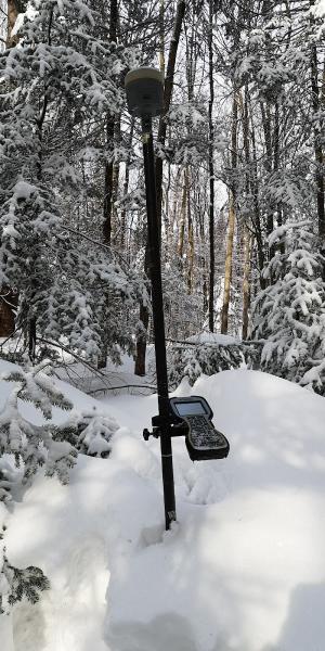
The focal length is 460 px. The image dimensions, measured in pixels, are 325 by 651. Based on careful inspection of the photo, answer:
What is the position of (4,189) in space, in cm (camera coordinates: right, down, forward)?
(-241, -208, 710)

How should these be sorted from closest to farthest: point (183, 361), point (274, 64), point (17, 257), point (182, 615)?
point (182, 615)
point (17, 257)
point (183, 361)
point (274, 64)

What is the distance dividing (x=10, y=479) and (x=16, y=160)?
565cm

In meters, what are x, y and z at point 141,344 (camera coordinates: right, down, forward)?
(-0.48, 0.43, 10.63)

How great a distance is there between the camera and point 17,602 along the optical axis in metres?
2.23

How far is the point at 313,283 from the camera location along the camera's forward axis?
6.90 m

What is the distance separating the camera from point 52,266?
7.55 metres

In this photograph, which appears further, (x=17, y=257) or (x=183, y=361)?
(x=183, y=361)

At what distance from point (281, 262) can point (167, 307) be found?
8672 millimetres

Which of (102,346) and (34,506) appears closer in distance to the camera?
(34,506)

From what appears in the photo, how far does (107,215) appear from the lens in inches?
393

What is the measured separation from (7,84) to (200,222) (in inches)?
886

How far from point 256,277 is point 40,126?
58.9ft

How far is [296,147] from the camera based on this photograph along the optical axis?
1134 cm

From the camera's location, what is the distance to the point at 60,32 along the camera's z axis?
692 cm

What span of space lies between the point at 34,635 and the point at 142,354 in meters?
8.63

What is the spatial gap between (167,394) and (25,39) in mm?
6288

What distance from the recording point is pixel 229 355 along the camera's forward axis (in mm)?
8570

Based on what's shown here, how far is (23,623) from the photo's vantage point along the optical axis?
2.24 meters

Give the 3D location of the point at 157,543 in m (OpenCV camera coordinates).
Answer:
(-0.03, 1.16, 2.49)

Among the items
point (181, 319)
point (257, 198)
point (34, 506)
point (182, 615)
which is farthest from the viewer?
point (181, 319)

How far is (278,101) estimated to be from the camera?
10.9 meters

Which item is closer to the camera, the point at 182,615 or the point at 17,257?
the point at 182,615
